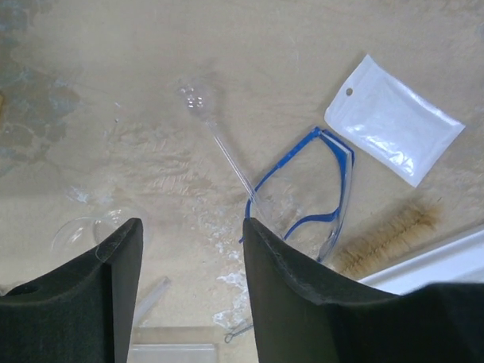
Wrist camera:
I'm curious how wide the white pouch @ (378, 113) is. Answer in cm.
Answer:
~5.8 cm
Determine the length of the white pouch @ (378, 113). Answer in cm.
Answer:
~9.6 cm
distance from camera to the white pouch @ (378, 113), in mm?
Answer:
~270 mm
